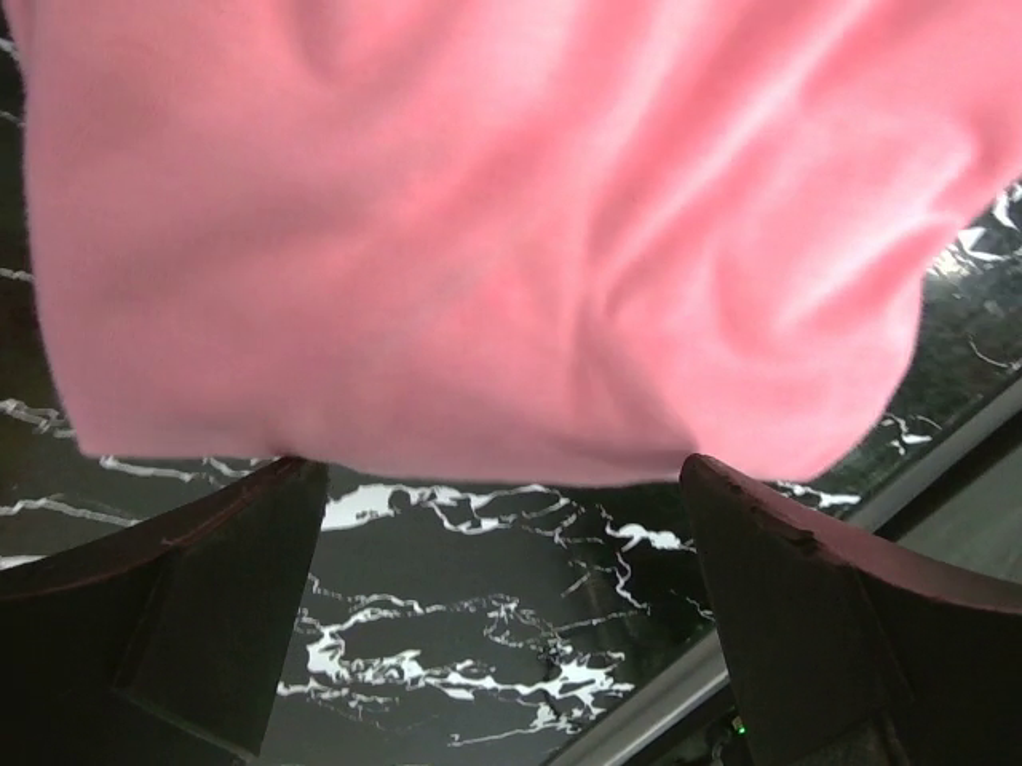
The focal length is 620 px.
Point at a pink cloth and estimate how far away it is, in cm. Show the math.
Location: (522, 240)
Edge pixels: (32, 241), (946, 241)
Size in pixels = 946 - 32 = 914 px
Actual size ≈ 17.6 cm
Depth = focal length * actual size / size in pixels = 620 * 17.6 / 914 = 11.9 cm
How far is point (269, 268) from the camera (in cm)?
11.7
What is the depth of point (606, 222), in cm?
12.4
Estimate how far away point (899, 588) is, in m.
0.072
